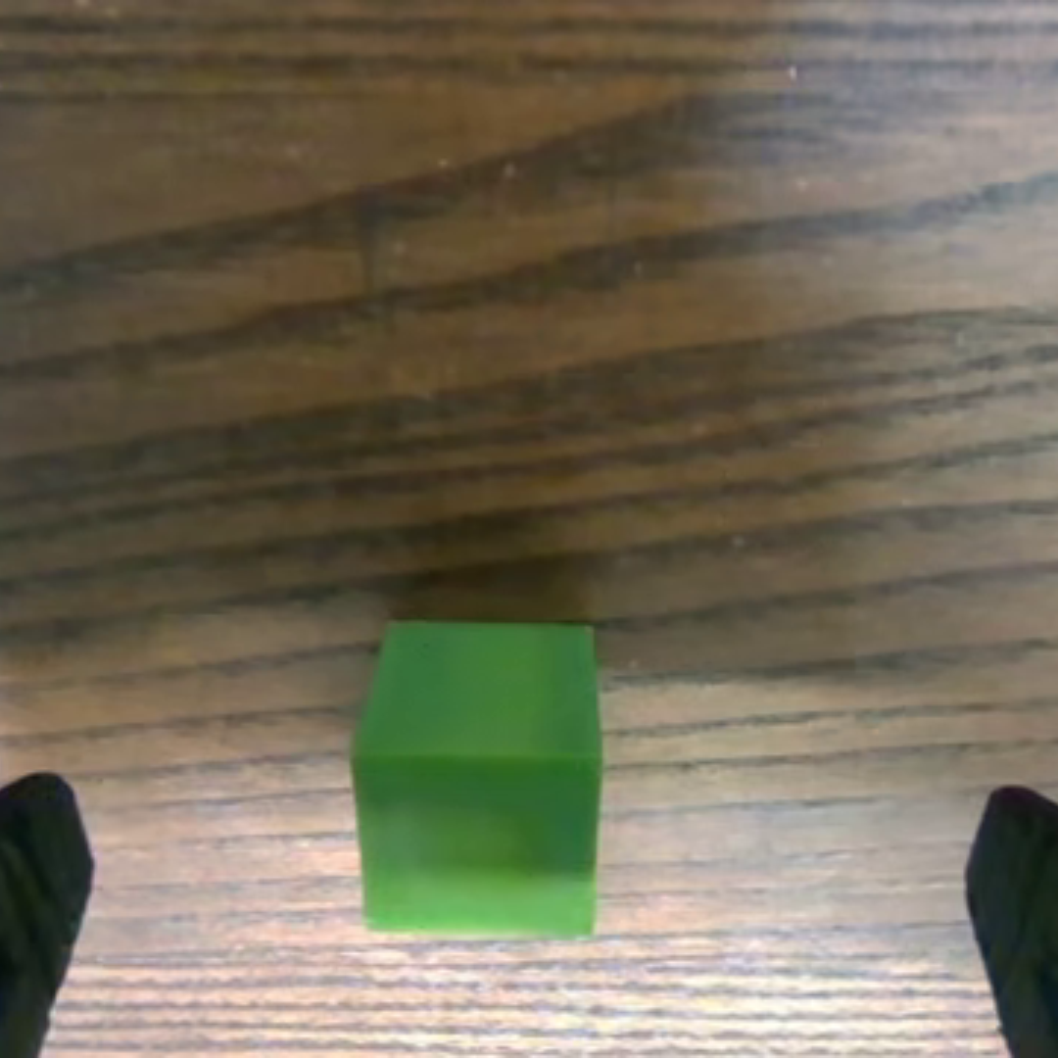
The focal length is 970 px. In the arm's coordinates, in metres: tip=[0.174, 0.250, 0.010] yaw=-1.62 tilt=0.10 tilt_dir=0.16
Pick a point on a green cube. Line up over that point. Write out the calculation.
Green cube: at (477, 759)
Going straight down, the gripper lands at: (524, 834)
Gap right in the image ≈ -0.005 m
Gap up in the image ≈ 0.010 m
Image right, in the arm's axes = (cos(yaw), sin(yaw)) = (cos(-1.62), sin(-1.62)) = (-0.049, -0.999)
Image up, in the arm's axes = (-sin(yaw), cos(yaw)) = (0.999, -0.049)
Move = gap right * image right + gap up * image up = -0.005 * (-0.049, -0.999) + 0.010 * (0.999, -0.049) = (0.010, 0.005) m
New position = tip + move = (0.174, 0.250) + (0.010, 0.005) = (0.184, 0.255) m
Length of the move = sqrt(0.010^2 + 0.005^2) = 0.011 m
Lined up already (within 0.02 m)? 0.011 < 0.02, so yes
